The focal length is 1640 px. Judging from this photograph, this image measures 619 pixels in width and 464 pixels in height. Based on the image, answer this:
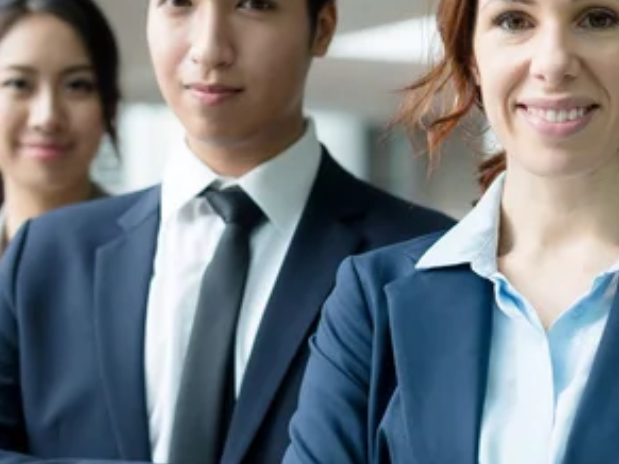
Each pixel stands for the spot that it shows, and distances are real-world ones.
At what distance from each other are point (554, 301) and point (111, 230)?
2.33 feet

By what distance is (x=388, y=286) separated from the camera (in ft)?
5.10

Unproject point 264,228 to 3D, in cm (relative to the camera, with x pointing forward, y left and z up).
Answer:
(196, 5, 0)

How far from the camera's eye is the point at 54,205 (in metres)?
2.79

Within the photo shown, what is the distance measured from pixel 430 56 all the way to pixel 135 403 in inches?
21.3

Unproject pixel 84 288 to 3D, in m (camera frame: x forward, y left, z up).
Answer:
(1.98, 0.27, -0.07)

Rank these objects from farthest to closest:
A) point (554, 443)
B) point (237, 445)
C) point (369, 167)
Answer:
1. point (369, 167)
2. point (237, 445)
3. point (554, 443)

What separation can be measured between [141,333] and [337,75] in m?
15.4

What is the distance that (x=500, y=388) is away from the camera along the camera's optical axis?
4.86ft

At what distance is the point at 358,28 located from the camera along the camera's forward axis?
12.8 m

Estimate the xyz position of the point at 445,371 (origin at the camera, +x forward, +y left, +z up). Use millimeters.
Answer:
(1478, -122, -125)

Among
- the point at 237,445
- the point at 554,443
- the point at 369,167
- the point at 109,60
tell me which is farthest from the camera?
the point at 369,167

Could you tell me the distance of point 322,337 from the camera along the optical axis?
1615mm

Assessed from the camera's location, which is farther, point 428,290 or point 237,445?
point 237,445

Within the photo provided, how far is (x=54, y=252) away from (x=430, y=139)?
1.88ft

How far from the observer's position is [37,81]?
2798 millimetres

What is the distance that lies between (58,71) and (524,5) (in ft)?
4.81

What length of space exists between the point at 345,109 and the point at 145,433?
1970 cm

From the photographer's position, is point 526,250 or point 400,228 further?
point 400,228

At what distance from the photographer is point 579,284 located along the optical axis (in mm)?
1483

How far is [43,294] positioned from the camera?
6.57 ft

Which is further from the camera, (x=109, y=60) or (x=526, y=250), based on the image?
(x=109, y=60)

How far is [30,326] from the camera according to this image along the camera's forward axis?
1.98 m
